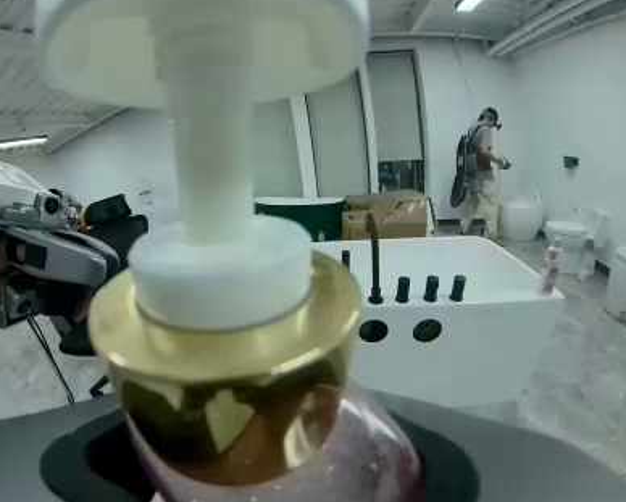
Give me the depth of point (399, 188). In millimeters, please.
3778 millimeters
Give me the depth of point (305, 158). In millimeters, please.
3562 millimeters
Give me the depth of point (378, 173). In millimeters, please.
3701 millimeters
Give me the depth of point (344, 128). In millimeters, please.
3486 millimeters
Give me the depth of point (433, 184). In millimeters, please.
3469 millimeters
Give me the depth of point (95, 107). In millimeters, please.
2952 millimeters
